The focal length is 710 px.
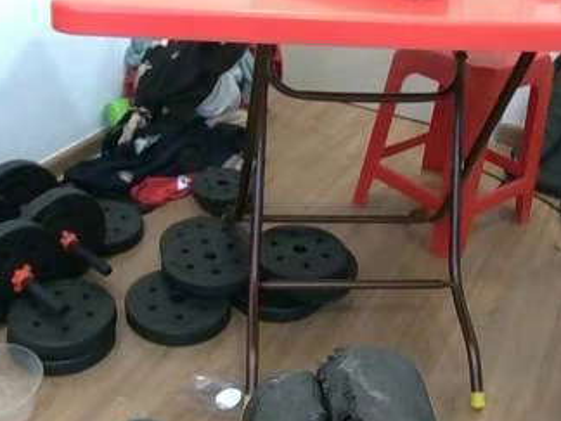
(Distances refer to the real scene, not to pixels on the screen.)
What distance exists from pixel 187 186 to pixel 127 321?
0.483 m

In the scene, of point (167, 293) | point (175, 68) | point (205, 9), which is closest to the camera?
point (205, 9)

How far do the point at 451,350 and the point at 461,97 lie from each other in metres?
0.479

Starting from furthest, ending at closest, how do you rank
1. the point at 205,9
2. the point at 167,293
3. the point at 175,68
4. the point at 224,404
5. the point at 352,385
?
the point at 175,68, the point at 167,293, the point at 224,404, the point at 205,9, the point at 352,385

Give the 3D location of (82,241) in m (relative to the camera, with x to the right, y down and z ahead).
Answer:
(-0.392, 0.063, 1.404)

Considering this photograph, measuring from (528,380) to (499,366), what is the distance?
58 mm

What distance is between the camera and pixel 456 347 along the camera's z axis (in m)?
1.361

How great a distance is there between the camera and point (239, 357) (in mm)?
1281

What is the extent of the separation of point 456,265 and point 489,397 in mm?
248

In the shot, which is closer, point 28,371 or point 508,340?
point 28,371

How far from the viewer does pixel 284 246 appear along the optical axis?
1.429 meters

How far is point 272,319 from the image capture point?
4.493ft

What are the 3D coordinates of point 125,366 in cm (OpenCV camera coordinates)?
(-27.4, 27.6, 123.6)

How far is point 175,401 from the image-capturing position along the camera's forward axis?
1.176 metres

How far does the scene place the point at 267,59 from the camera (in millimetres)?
1191

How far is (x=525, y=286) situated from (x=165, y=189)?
85.8 centimetres

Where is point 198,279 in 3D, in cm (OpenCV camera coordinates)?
(-15.7, 13.3, 135.0)

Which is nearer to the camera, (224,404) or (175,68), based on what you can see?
(224,404)

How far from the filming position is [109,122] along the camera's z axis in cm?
186.1

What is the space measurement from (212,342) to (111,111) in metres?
0.792

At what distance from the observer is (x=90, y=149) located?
1.821 meters

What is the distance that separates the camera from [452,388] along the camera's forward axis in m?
1.263

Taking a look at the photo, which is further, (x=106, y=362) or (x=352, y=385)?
(x=106, y=362)
